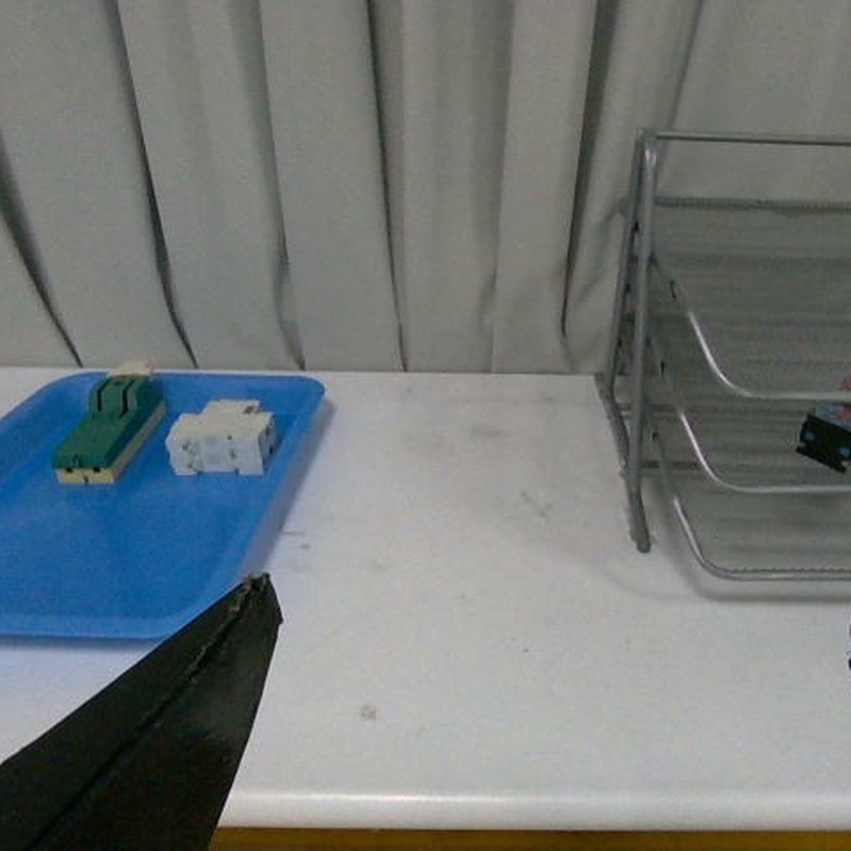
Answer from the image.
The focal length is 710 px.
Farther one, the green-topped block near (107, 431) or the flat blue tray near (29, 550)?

That's the green-topped block.

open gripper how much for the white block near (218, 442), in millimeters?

Looks like 84 mm.

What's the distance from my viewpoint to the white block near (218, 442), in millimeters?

It's 566 mm away.

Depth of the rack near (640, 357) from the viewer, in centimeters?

51.3 cm, roughly.

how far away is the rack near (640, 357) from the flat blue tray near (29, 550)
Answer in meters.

About 0.461 m.

